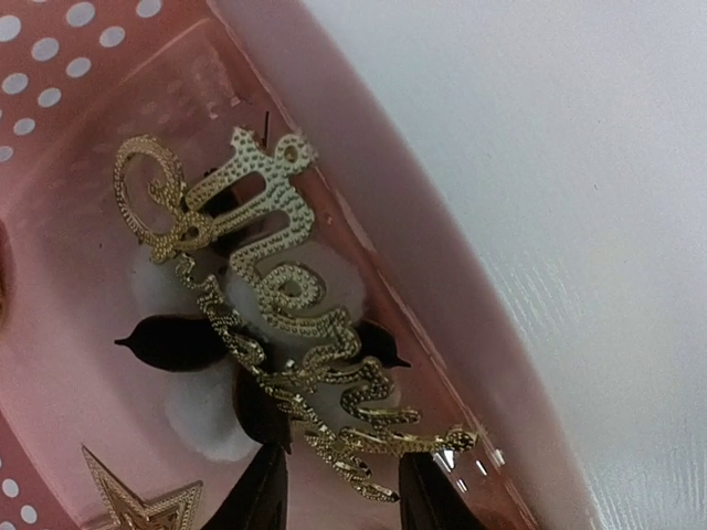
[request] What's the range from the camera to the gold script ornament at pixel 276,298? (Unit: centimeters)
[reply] ~7.3cm
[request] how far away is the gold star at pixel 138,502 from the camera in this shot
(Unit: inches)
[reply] ~4.7in
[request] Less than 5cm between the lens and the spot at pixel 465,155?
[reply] No
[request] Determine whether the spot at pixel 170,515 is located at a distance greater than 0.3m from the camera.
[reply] No
